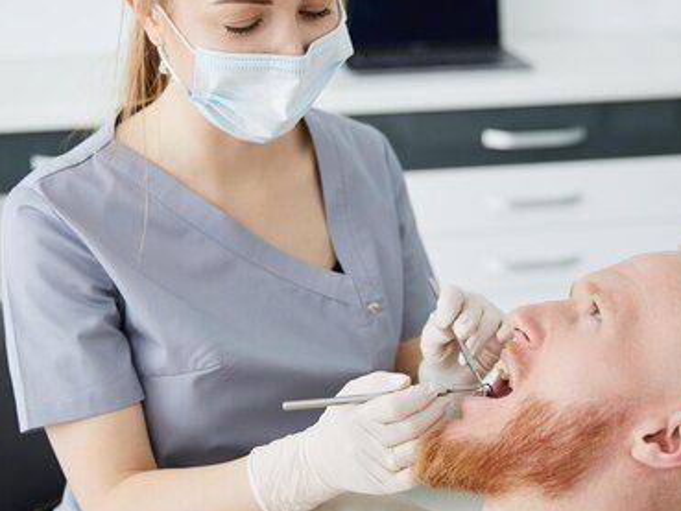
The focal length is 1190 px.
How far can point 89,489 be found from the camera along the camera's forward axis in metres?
1.18

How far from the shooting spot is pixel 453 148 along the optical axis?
2330 millimetres

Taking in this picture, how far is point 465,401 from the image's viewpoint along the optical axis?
46.1 inches

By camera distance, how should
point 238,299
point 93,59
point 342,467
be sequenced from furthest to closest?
point 93,59, point 238,299, point 342,467

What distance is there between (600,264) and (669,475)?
138 centimetres

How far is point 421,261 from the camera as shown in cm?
148

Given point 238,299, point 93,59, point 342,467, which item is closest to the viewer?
point 342,467

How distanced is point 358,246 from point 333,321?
0.10 meters

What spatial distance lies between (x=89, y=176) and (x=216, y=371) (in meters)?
0.24

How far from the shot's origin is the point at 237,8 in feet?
3.81

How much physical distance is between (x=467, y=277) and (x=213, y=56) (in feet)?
4.23

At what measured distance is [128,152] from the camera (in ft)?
4.19

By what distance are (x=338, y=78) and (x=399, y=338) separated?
1.05 meters

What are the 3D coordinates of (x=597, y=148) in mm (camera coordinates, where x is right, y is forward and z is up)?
(512, 2364, 214)

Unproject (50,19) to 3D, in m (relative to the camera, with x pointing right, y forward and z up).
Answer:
(-0.64, 2.65, 0.53)

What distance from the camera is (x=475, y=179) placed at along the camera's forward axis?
2354mm

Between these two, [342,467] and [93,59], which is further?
[93,59]

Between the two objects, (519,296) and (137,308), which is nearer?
(137,308)

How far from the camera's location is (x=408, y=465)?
3.61ft

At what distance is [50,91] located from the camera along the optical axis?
2322mm

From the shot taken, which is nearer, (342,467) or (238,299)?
(342,467)

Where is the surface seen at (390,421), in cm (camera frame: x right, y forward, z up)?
(4, 107, -15)

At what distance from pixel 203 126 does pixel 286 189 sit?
131 mm
